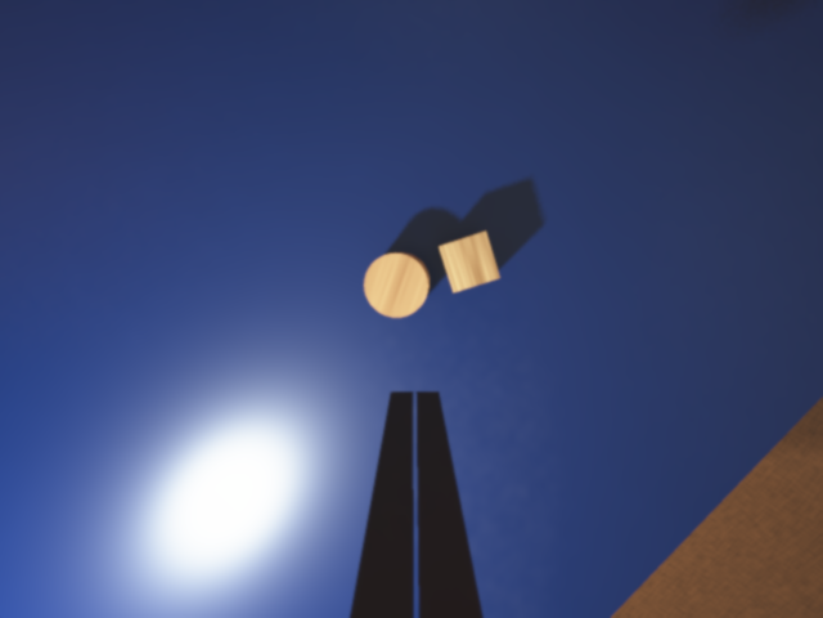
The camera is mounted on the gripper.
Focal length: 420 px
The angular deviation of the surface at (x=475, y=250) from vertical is 90°.
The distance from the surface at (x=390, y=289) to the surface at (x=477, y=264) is 46mm.
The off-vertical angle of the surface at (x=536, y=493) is 90°.
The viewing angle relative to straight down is 10°.
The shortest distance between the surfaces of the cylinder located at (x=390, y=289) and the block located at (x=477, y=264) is 11mm.
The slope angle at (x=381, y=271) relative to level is 0°.
